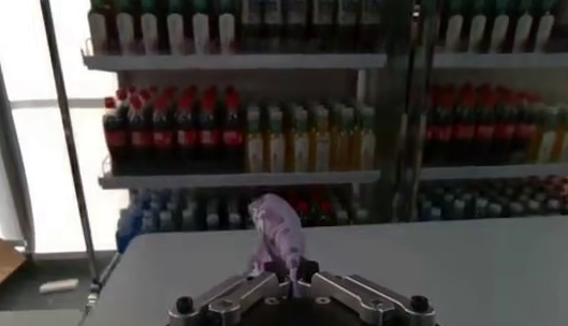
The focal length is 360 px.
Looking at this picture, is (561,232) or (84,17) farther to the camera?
(84,17)

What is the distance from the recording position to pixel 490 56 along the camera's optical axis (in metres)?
1.125

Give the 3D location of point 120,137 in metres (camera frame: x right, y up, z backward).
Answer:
(-0.494, 0.076, -1.052)

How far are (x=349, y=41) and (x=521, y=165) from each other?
0.709 metres

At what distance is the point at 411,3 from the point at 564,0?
0.552m

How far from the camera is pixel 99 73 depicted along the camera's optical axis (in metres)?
1.490

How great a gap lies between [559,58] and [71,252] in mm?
2217

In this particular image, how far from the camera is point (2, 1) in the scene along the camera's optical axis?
144.4cm

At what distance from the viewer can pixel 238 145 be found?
1.103 m

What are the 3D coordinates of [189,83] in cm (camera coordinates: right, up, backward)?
(-36.1, 30.4, -135.2)

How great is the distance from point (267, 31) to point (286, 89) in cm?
36.2

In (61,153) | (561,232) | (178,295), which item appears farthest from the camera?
(61,153)

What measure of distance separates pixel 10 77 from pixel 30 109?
15.3 cm

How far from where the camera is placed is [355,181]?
1147mm

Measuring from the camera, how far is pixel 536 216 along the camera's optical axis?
1.247 m

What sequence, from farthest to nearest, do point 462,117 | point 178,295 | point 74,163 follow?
point 462,117
point 74,163
point 178,295

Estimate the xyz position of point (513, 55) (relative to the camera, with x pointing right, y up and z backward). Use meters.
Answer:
(0.707, 0.331, -1.132)

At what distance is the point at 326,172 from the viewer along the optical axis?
113.4cm

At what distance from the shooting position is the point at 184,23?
40.45 inches

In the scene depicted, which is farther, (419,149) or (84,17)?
(84,17)

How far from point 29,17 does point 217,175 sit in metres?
1.152

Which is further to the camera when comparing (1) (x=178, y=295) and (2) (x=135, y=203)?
(2) (x=135, y=203)

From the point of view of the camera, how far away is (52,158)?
64.45 inches
